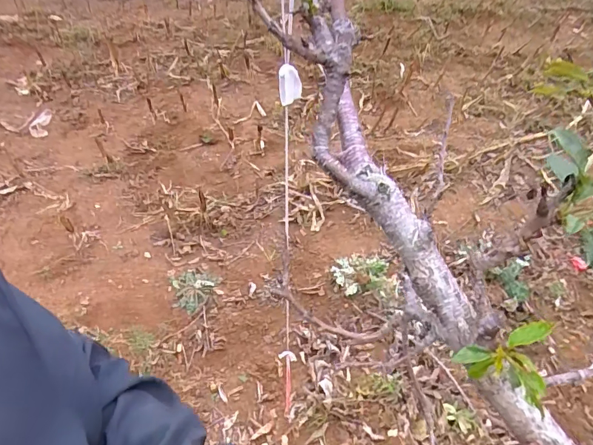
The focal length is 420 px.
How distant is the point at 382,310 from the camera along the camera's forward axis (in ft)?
5.47

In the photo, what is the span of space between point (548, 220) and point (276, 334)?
1427 millimetres

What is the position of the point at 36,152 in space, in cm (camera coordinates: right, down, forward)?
(-152.3, -41.0, 244.8)

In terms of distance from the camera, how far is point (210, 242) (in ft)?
6.44

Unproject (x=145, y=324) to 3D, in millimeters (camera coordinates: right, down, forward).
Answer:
(-608, 410, 1689)

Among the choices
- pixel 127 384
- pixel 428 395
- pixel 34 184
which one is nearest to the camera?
pixel 127 384

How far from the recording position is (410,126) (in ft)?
8.80

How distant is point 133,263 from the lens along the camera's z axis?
6.194 feet

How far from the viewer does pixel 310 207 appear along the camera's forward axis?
2.12 m

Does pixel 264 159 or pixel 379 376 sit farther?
pixel 264 159

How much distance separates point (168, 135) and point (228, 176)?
578 mm

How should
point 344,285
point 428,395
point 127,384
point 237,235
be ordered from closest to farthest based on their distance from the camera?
point 127,384
point 428,395
point 344,285
point 237,235

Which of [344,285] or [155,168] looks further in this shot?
[155,168]

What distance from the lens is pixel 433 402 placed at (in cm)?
141.9

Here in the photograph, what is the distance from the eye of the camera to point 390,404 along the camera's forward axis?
1.41 metres

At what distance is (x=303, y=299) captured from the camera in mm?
1756

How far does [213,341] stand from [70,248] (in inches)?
33.35

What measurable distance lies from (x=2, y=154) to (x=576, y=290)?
3.02 m

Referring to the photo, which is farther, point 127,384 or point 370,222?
point 370,222

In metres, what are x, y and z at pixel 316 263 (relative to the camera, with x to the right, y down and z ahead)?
(0.091, 0.182, 1.866)

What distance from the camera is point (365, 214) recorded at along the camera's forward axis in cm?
211.3

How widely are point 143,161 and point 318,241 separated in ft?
3.73

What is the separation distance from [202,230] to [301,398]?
0.94 m
